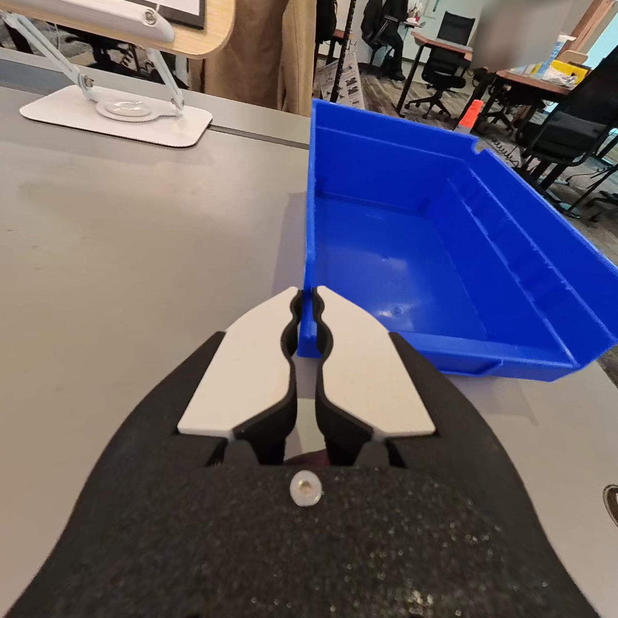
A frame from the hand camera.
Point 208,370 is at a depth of 3 inches.
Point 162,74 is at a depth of 14 inches.
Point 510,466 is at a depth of 2 inches.
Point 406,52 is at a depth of 191 inches.
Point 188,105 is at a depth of 19 inches.
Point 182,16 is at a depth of 11 inches.
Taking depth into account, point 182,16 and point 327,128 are 7 inches apart.
